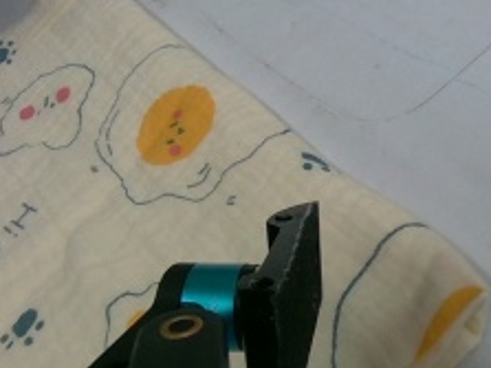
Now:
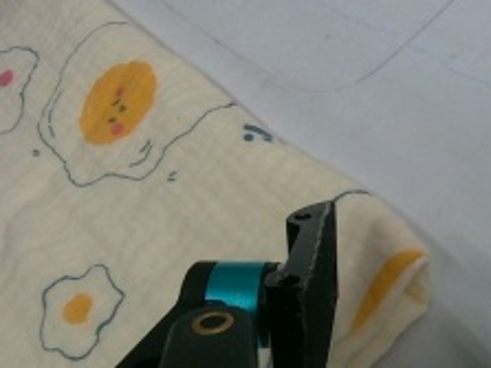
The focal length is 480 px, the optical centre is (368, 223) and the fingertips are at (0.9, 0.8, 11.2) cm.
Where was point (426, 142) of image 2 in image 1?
[477, 177]
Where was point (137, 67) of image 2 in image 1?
[195, 91]
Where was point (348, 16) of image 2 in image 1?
[398, 47]
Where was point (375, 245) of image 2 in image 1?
[436, 278]
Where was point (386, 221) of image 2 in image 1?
[445, 255]
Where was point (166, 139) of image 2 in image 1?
[225, 164]
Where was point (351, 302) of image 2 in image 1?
[413, 332]
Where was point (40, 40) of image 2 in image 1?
[96, 59]
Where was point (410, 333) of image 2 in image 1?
[466, 363]
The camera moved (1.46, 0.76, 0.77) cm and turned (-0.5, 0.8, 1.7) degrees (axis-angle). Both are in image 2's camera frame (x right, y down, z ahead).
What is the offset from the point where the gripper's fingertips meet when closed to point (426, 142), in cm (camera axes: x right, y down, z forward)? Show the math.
In image 1: (477, 177)
Lens distortion: small
Without the rotation = (477, 177) rotated by (0.5, -0.8, -1.7) degrees = (469, 170)
Disparity in x = 469 - 426 = 43 px
Pixels from centre = 469 - 368 = 101 px
Depth = (focal length · move right - pixels from centre · move ahead) / disparity = (480 · 1.46 - 101 · 0.77) / 43 = (700.8 - 77.77) / 43 = 623.03 / 43 = 14.5 cm
Right of the camera = (x - centre x) · depth / focal length = (426 - 368) · 14.5 / 480 = 1.8 cm
Down from the camera = (y - centre y) · depth / focal length = (142 - 223) · 14.5 / 480 = -2.4 cm
From the fingertips = (right, down, depth) - fingertips = (1.8, -2.4, 14.5) - (0.9, 0.8, 11.2) = (0.9, -3.2, 3.3) cm
Between the fingers? no
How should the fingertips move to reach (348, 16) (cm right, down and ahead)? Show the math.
In image 1: (398, 47)
Lens distortion: small
Without the rotation = (398, 47) rotated by (0.5, -0.8, -1.7) degrees = (386, 42)
Disparity in x = 386 - 348 = 38 px
Pixels from centre = 386 - 368 = 18 px
Depth = (focal length · move right - pixels from centre · move ahead) / disparity = (480 · 1.46 - 18 · 0.77) / 38 = (700.8 - 13.86) / 38 = 686.94 / 38 = 18.1 cm
Right of the camera = (x - centre x) · depth / focal length = (348 - 368) · 18.1 / 480 = -0.8 cm
Down from the camera = (y - centre y) · depth / focal length = (16 - 223) · 18.1 / 480 = -7.8 cm
From the fingertips = (right, down, depth) - fingertips = (-0.8, -7.8, 18.1) - (0.9, 0.8, 11.2) = (-1.7, -8.6, 6.9) cm
Between the fingers? no
